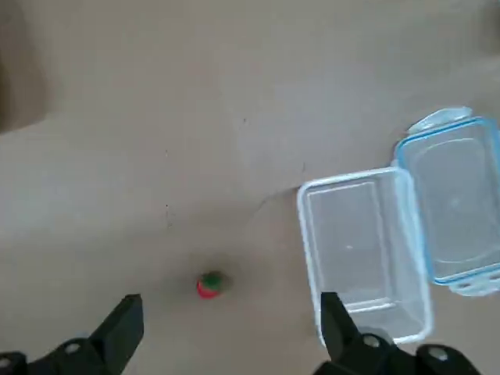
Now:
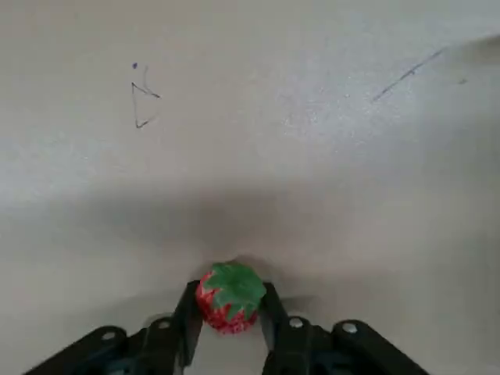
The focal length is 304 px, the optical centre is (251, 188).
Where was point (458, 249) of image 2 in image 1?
[286, 263]
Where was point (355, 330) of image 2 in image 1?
on the gripper
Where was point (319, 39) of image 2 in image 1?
[228, 193]
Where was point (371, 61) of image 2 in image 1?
[247, 199]
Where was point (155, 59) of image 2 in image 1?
[170, 203]
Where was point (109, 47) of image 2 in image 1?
[153, 200]
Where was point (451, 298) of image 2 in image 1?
[286, 281]
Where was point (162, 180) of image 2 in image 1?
[176, 247]
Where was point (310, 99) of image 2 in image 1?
[227, 214]
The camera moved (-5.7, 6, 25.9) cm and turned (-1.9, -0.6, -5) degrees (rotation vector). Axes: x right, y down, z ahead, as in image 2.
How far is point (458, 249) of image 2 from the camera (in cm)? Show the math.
Match in image 1: (286, 263)
Lens distortion: small
Corrected for the turn = (286, 263) rotated by (1.9, 0.6, 5) degrees = (283, 255)
Parallax in x = 283 - 458 = -175 px
Pixels from centre = 283 - 251 = 32 px
Depth = (focal length * move right - pixels from centre * move ahead) / parallax = (304 * (-5.7) - 32 * 25.9) / (-175) = (-1732.8 - 828.8) / (-175) = -2561.6 / (-175) = 14.6 cm
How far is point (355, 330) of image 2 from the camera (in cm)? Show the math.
Match in image 1: it moves with the camera, so can't triangulate
Depth: about 10.3 cm
